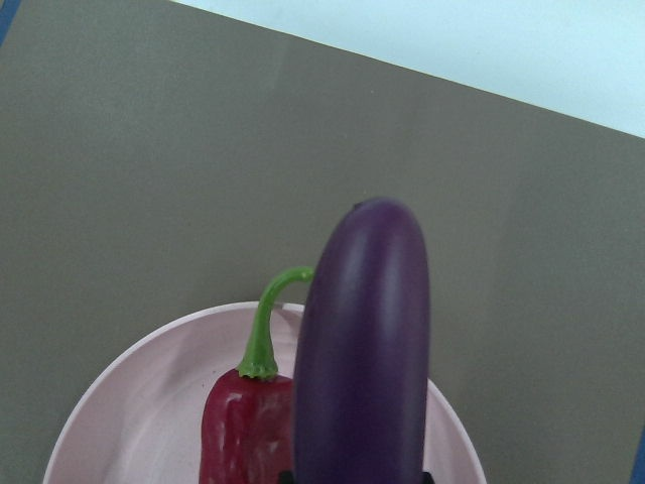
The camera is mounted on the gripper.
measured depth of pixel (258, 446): 0.18 metres
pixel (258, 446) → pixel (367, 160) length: 0.15 metres
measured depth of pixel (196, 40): 0.26 metres
